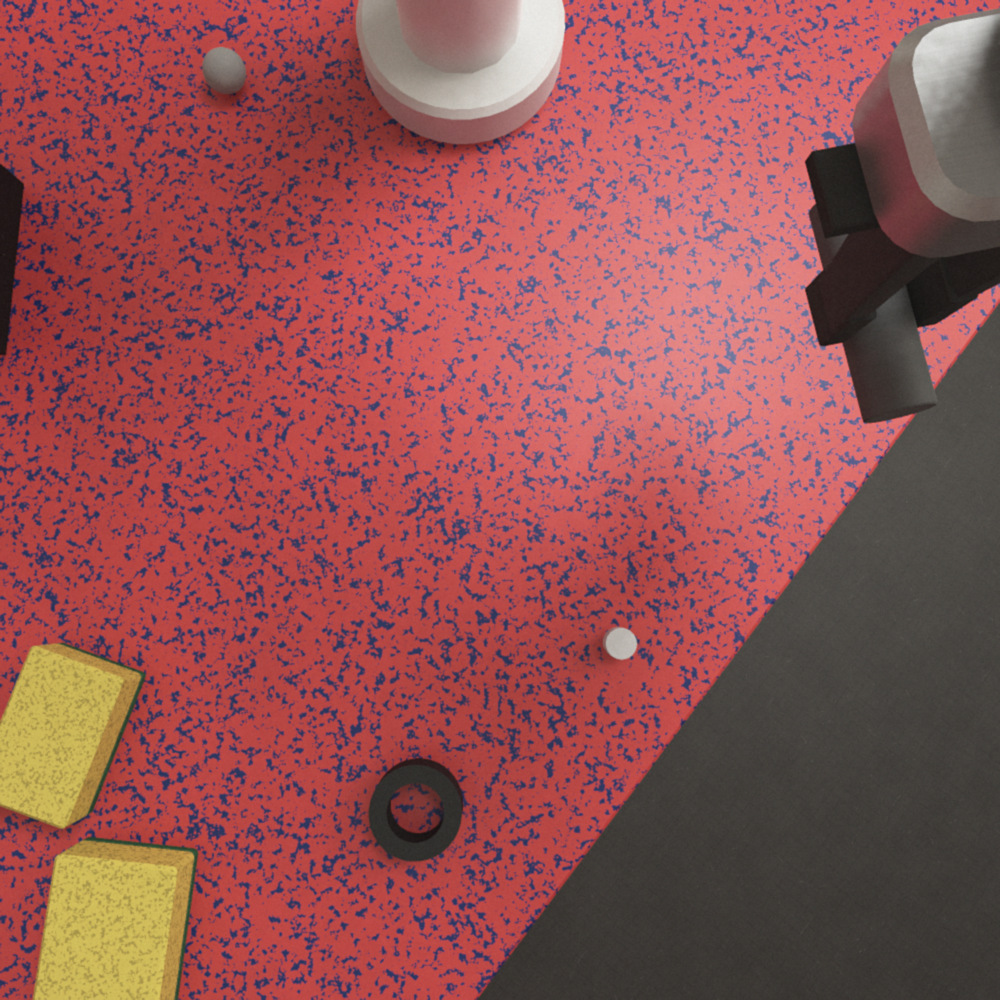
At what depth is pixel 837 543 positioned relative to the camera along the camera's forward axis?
1192 millimetres

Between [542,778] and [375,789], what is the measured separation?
0.315ft

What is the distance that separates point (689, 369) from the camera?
507 millimetres

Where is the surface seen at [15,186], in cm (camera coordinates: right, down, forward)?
(-29.7, -19.2, 50.7)

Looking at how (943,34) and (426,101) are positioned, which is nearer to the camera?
(943,34)

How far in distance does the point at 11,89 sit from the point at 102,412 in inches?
8.63

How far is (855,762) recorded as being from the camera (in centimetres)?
115.9

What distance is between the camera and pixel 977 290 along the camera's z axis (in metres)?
0.287

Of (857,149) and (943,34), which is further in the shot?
(857,149)

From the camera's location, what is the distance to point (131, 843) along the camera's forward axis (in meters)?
0.471

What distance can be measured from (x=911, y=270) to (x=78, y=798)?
46.7 cm

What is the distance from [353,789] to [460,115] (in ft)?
1.313

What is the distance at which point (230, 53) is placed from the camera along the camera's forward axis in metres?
0.503

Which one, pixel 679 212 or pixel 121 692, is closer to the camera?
pixel 121 692

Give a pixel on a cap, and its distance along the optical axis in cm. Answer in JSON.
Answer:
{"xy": [619, 643], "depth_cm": 47.5}

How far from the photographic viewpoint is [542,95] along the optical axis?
50.9 centimetres

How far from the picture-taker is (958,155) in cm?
17.8

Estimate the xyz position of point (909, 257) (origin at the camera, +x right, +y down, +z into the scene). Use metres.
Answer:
(0.115, -0.068, 0.232)
